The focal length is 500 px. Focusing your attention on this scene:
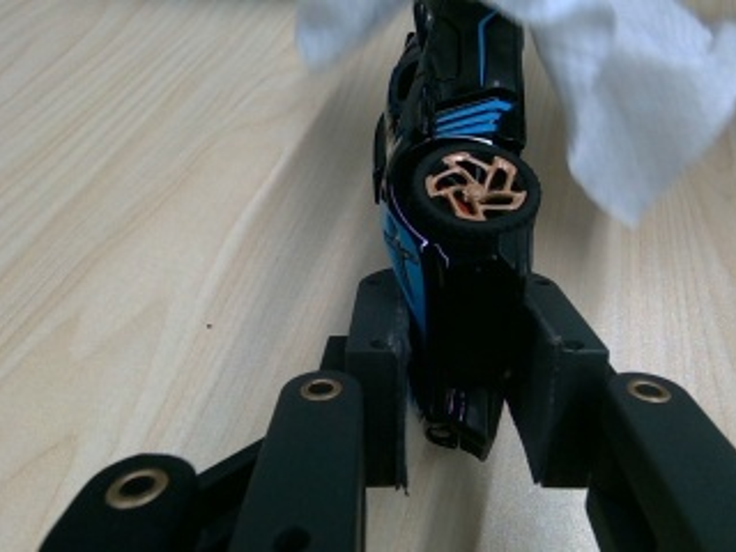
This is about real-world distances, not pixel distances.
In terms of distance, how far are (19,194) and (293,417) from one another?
17.3 centimetres

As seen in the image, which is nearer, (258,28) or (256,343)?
(256,343)

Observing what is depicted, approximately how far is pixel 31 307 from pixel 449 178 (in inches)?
5.49

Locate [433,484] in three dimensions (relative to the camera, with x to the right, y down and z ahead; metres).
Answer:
(0.016, 0.049, 0.117)

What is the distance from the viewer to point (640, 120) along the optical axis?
0.370 ft

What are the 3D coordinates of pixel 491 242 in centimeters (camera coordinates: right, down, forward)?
(1.9, -0.5, 7.5)

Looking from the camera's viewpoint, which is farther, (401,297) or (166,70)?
(166,70)

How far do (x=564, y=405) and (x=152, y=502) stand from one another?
0.172 ft

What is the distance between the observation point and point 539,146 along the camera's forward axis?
0.602 feet

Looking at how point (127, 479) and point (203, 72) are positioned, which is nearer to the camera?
point (127, 479)

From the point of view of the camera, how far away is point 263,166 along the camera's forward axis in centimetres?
18.6

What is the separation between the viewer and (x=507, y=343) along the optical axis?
0.273ft

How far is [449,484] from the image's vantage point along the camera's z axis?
0.12 metres

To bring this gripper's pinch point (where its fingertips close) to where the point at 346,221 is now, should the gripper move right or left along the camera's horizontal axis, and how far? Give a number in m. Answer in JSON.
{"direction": "left", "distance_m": 0.026}

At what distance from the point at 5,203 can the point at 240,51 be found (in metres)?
0.11

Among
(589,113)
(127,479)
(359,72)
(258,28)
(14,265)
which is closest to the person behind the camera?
(127,479)

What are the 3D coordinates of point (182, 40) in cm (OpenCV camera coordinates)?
(-8.6, -11.1, 24.1)

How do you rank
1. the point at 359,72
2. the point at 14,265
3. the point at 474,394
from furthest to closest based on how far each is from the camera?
1. the point at 359,72
2. the point at 14,265
3. the point at 474,394

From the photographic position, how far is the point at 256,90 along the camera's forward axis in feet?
0.70

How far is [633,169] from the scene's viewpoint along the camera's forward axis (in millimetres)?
119

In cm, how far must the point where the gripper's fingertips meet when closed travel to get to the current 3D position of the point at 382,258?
4.9

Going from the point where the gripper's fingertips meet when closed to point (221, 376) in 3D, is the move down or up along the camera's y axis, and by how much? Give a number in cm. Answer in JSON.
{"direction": "down", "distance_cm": 1.9}

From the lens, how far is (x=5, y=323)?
15.3cm

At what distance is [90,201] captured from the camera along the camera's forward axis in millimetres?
181

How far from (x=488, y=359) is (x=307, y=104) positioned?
0.510 feet

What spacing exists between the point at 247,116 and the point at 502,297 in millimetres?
157

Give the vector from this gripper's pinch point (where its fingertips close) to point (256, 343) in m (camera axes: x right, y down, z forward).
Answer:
(-0.050, 0.011, 0.031)
